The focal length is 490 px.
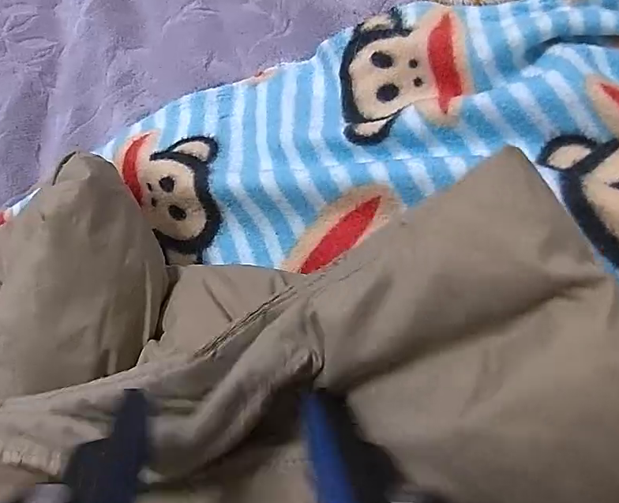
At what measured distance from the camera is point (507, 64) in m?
0.175

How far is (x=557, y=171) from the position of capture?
157mm

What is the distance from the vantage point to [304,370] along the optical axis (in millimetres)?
121

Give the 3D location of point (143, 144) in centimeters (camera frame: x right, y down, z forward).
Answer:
(-8.7, -5.8, 24.5)

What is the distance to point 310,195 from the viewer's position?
204 mm

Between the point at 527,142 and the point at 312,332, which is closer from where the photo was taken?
the point at 312,332

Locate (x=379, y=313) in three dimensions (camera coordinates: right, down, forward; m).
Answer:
(0.017, 0.015, 0.117)

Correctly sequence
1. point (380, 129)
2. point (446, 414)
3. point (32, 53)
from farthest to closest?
point (32, 53) > point (380, 129) > point (446, 414)

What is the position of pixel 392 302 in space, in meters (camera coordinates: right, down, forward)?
(0.020, 0.012, 0.117)

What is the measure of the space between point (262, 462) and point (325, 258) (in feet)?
0.311

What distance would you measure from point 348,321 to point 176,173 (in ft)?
0.470

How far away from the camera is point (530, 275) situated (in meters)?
0.110

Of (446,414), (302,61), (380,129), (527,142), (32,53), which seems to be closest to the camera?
(446,414)

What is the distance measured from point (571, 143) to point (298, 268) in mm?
124

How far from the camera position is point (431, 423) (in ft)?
0.361

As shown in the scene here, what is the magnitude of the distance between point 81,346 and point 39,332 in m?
0.020

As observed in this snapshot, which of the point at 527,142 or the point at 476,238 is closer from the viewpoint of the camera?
the point at 476,238

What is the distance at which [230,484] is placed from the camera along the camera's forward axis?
131 mm

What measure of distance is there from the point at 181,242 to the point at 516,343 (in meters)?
0.169

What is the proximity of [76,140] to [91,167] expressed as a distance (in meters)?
0.141

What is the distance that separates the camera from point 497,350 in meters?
0.112

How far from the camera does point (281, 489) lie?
0.129 metres
